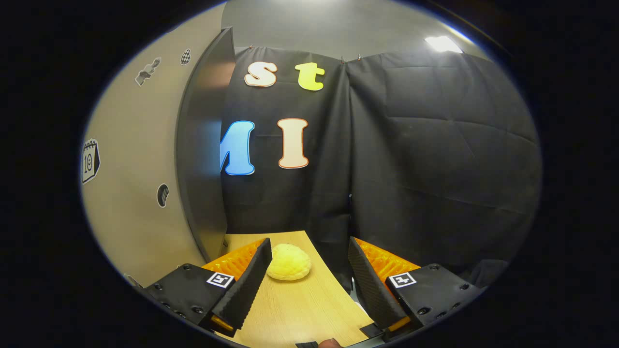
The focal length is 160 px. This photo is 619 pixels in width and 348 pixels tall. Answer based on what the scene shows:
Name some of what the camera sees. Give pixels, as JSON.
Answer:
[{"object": "worktop", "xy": [309, 310]}]

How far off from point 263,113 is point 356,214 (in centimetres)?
77.4

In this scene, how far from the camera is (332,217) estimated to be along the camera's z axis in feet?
2.729

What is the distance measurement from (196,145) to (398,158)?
765 mm

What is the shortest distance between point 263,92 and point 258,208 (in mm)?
662

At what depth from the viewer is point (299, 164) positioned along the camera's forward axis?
0.746 metres

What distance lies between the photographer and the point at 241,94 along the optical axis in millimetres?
603

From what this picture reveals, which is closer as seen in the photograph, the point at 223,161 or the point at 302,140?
the point at 223,161

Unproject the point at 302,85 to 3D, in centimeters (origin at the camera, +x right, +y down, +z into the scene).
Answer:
(-4.8, -57.3, 71.0)

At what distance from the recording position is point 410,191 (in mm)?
605

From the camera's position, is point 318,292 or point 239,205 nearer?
point 318,292

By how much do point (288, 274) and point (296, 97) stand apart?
2.875 ft

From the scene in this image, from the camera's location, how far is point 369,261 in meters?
0.093

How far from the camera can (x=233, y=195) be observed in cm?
65.3

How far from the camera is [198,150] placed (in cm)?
28.9

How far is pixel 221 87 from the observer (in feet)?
1.206

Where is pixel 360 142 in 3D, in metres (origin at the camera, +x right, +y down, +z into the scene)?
(0.258, -0.207, 0.762)

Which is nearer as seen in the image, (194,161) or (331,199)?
(194,161)
